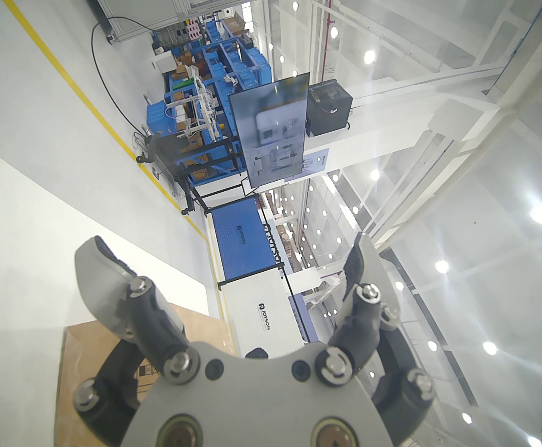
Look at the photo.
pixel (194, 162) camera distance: 3.0 m
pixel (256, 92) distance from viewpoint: 1.9 m
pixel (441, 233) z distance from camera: 4.6 m
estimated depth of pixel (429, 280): 5.1 m
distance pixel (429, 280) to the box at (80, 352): 6.9 m
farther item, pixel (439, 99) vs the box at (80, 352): pixel (439, 99)
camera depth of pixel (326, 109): 3.1 m
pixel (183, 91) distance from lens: 3.5 m
